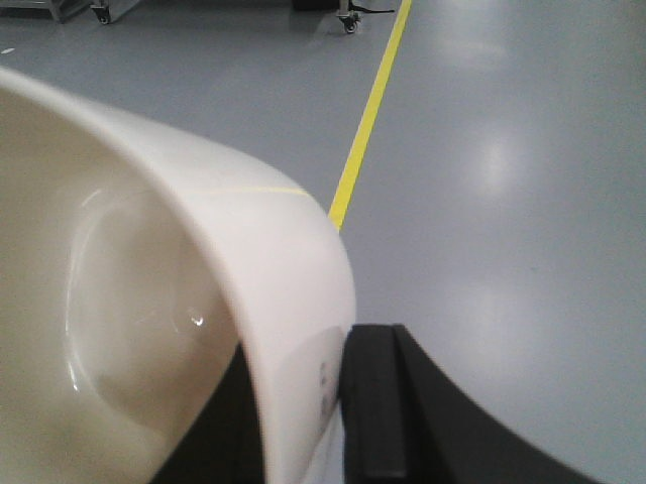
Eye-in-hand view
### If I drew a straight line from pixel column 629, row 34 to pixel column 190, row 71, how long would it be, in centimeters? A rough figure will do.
210

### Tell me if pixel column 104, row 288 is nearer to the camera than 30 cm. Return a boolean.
true

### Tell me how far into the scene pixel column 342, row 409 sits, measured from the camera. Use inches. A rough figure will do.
4

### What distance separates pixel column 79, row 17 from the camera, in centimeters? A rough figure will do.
287

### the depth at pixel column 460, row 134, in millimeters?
1880

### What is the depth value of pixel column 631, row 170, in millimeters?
1683

